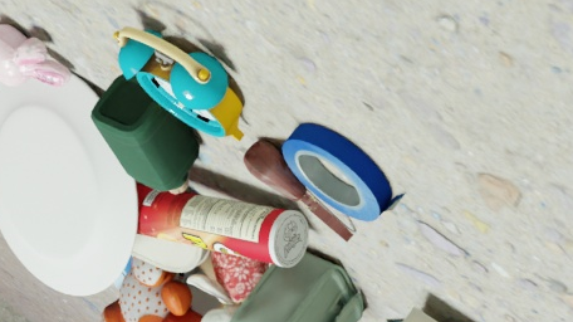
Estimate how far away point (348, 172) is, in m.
0.876
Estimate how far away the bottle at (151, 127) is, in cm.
103.5
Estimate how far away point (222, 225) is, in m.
1.071
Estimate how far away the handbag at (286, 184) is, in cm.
96.0
